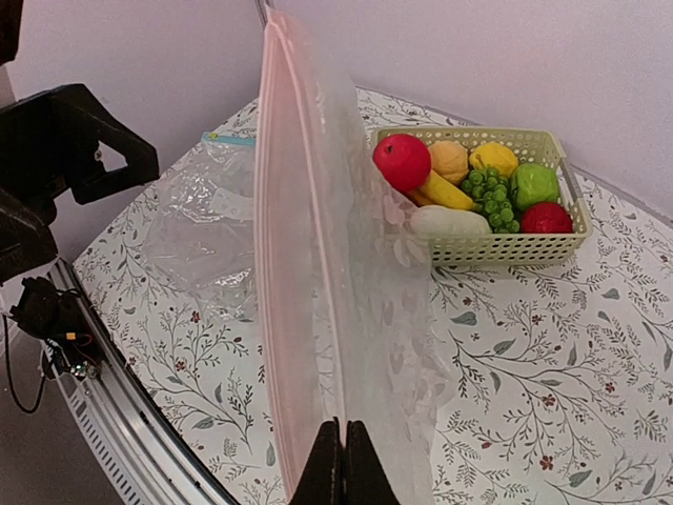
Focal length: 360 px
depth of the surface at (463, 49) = 0.534 meters
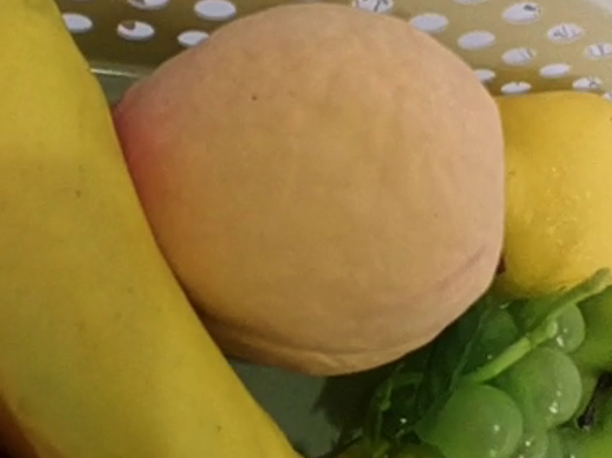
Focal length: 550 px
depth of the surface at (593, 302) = 0.155 meters
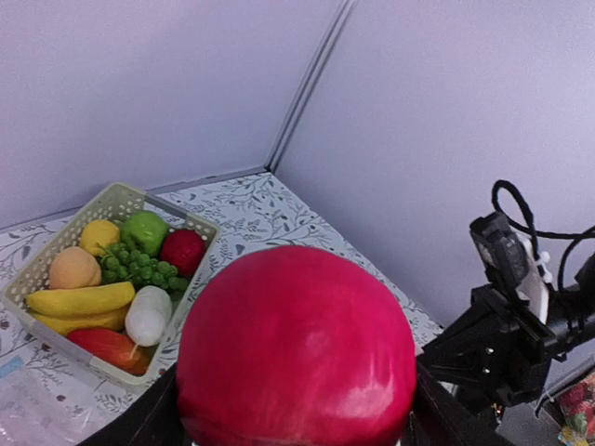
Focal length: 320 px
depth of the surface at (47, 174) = 0.418 meters
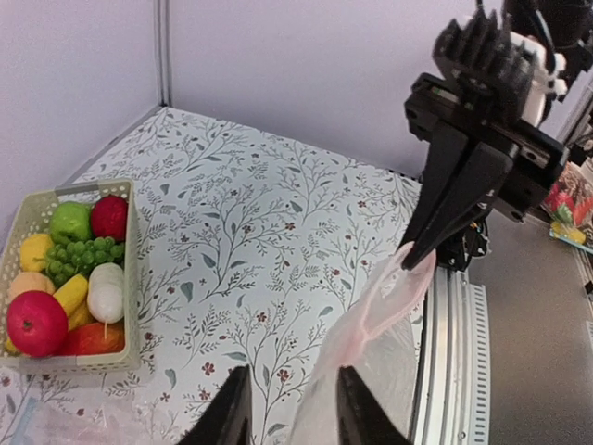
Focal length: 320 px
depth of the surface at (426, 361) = 0.408 meters
